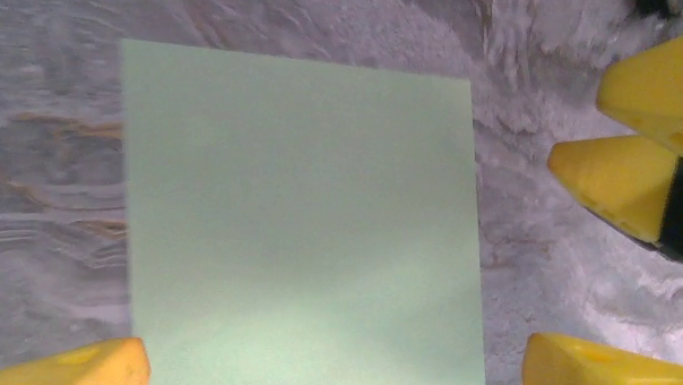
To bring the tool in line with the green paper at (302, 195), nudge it left.
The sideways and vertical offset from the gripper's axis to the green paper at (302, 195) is 0.014 meters left and 0.022 meters down.
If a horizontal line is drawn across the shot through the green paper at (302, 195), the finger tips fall below it.
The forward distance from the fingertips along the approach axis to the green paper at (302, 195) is 0.124 meters.
